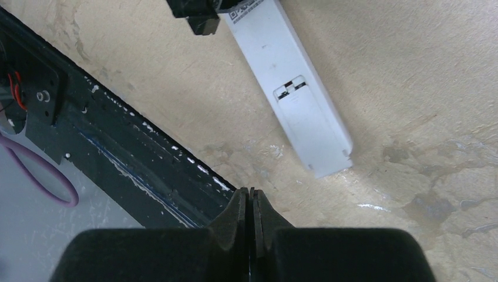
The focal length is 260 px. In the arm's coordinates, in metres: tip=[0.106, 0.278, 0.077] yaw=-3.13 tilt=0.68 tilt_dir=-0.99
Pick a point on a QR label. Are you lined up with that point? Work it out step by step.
QR label: at (237, 17)
Spot straight below the gripper: (283, 157)
Offset right in the picture ~ -0.028 m
Offset up in the picture ~ 0.102 m
Picture right, in the arm's axes = (cos(yaw), sin(yaw)) = (cos(-3.13), sin(-3.13)) = (-1.000, -0.012)
Picture up, in the arm's axes = (-sin(yaw), cos(yaw)) = (0.012, -1.000)
Move = offset right * picture right + offset up * picture up = -0.028 * (-1.000, -0.012) + 0.102 * (0.012, -1.000) = (0.029, -0.102) m
New position = tip + move = (0.106, 0.278) + (0.029, -0.102) = (0.135, 0.176) m
Length of the move = sqrt(0.029**2 + (-0.102)**2) = 0.106 m
Lined up (within 0.02 m)? 0.106 >= 0.02, so no
